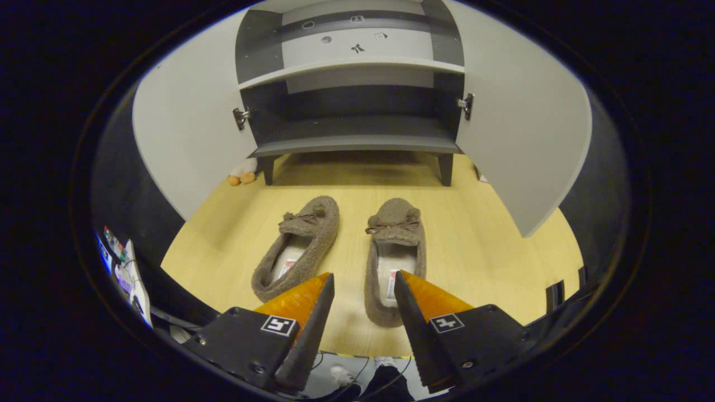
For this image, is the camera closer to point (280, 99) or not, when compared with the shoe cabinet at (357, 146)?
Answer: No.
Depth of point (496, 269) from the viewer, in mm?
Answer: Approximately 227 mm.
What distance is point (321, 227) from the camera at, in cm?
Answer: Approximately 25.8 cm.
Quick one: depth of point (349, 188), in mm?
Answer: Approximately 413 mm.
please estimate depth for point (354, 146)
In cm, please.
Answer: Approximately 32.6 cm.
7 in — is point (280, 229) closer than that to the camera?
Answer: No.
